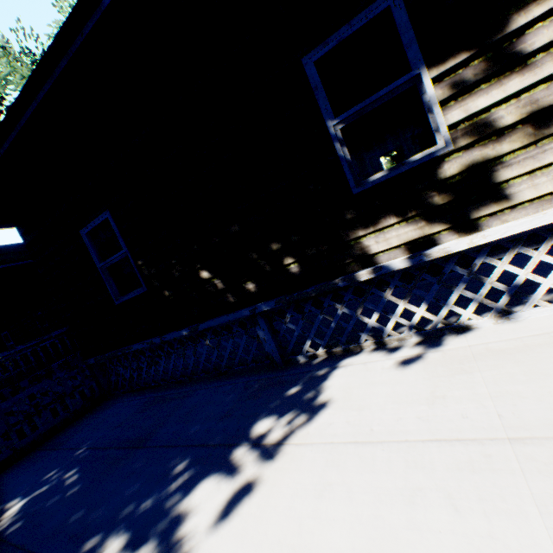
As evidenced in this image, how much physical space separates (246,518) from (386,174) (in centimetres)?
340

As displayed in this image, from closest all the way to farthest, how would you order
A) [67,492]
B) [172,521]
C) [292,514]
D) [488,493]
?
[488,493]
[292,514]
[172,521]
[67,492]

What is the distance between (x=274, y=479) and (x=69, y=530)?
88.3 inches

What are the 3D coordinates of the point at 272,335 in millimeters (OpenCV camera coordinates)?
(-61, 926, 4324)

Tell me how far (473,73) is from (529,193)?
123 cm

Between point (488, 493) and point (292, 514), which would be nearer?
point (488, 493)

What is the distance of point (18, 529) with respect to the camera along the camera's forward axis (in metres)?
3.11

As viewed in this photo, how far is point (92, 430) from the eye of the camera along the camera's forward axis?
508 cm

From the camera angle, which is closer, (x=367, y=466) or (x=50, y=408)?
(x=367, y=466)

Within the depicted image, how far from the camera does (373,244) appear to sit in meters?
3.31

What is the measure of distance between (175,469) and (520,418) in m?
3.16

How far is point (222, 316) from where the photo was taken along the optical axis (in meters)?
4.44

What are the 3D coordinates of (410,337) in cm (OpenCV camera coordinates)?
(170, 77, 349)

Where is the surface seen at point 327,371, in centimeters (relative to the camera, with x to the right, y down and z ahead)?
(66, 124, 364)

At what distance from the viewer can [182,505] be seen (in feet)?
8.02

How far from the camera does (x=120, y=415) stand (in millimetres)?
5246

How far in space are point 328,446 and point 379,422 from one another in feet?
1.60

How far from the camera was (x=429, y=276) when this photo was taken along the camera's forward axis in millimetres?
3250

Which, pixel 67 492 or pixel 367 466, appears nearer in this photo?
pixel 367 466

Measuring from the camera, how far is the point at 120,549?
7.41ft

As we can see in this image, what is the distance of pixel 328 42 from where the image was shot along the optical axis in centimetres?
293

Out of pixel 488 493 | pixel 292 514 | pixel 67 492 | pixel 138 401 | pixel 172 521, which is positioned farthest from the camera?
pixel 138 401

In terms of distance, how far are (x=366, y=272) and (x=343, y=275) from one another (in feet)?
1.07
